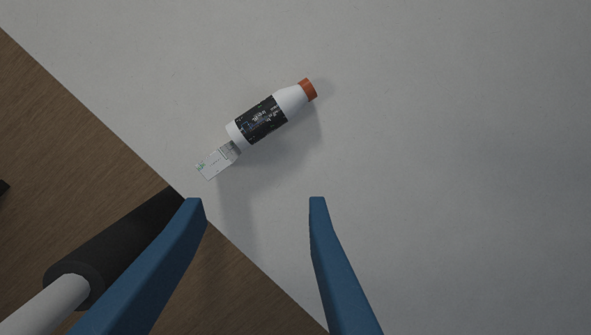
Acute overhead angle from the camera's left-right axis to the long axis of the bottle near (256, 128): 33 deg
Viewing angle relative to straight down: 13 deg
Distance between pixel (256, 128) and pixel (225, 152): 5 cm
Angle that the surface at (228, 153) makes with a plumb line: 1 deg
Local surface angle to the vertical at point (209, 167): 90 deg
